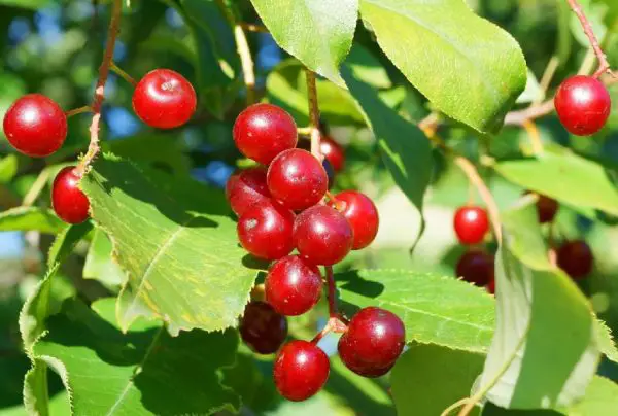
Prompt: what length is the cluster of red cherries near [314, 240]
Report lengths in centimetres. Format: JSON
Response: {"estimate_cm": 4.2}

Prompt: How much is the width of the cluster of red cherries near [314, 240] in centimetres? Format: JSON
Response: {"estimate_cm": 1.9}

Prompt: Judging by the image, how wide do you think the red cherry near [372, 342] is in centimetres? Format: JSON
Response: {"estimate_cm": 1.0}

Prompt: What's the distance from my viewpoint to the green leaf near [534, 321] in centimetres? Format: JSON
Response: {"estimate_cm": 20.3}

